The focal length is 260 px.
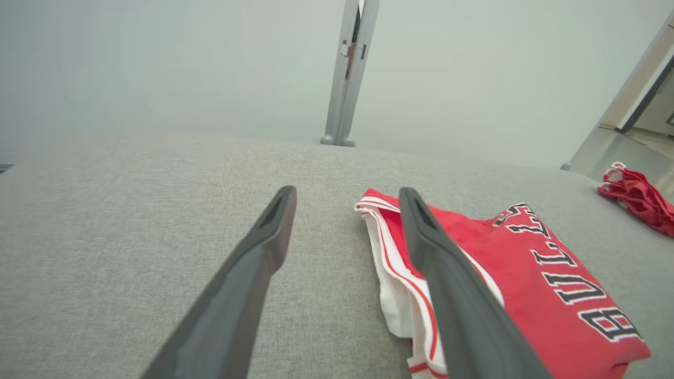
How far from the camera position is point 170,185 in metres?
0.275

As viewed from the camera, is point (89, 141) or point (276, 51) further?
point (276, 51)

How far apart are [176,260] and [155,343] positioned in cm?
6.3

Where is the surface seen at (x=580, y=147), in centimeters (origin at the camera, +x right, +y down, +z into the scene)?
(95.4, -13.8, 98.1)

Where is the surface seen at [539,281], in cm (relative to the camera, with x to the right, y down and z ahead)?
(15.4, 7.6, 19.2)

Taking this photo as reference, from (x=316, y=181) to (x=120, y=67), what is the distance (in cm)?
60.9

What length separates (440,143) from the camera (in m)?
0.867

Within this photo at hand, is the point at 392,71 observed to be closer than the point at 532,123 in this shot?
Yes

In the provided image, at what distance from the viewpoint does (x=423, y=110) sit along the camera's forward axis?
30.88 inches

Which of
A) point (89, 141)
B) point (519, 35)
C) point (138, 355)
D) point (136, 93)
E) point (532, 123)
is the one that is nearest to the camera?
point (138, 355)

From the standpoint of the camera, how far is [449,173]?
420 mm

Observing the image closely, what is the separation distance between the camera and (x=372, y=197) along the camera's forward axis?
10.04 inches

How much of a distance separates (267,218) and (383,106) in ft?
2.380

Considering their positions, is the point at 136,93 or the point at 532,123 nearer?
the point at 136,93

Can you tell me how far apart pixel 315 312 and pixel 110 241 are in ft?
0.594

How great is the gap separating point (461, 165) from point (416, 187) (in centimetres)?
15.7

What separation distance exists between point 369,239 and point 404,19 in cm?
61.2

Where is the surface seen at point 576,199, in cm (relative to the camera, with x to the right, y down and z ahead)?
(41.6, 3.0, 43.4)

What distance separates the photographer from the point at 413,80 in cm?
72.7

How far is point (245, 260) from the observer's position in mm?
71

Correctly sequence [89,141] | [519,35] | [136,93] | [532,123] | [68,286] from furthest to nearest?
[532,123], [519,35], [136,93], [89,141], [68,286]

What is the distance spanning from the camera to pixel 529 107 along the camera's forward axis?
84.4 centimetres

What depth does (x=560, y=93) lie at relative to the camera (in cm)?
83.4
